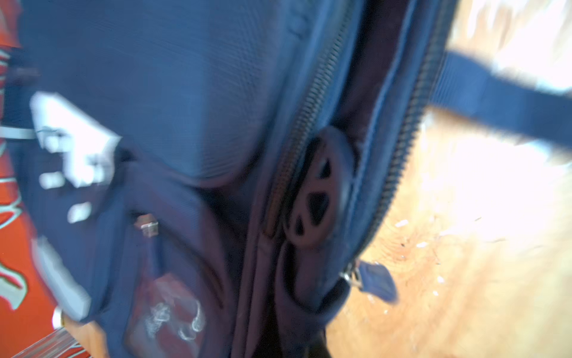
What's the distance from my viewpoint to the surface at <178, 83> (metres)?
It's 0.089 m away.
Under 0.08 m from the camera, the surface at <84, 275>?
Nope.
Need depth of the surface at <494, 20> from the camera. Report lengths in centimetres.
I'd estimate 10.3 cm.
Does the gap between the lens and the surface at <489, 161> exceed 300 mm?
Nope.
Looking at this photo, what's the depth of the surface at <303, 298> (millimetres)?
65 mm or so.
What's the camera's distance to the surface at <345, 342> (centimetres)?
Its depth is about 16.6 cm.
